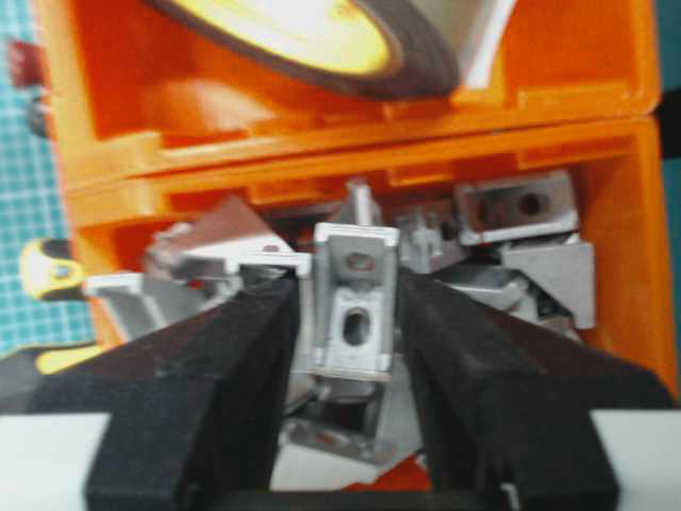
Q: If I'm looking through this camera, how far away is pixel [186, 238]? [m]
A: Pixel [186, 238] lies at roughly 0.192 m from the camera.
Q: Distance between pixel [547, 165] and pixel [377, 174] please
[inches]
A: Straight-line distance, pixel [547, 165] to pixel [377, 174]: 2.3 in.
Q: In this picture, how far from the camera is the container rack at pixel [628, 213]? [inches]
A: The depth of the container rack at pixel [628, 213] is 7.8 in.
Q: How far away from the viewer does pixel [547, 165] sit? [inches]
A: The distance between the lens and pixel [547, 165] is 8.1 in.
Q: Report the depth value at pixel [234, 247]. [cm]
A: The range from the camera to pixel [234, 247] is 19.2 cm.
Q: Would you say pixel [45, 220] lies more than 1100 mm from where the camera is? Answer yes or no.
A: no
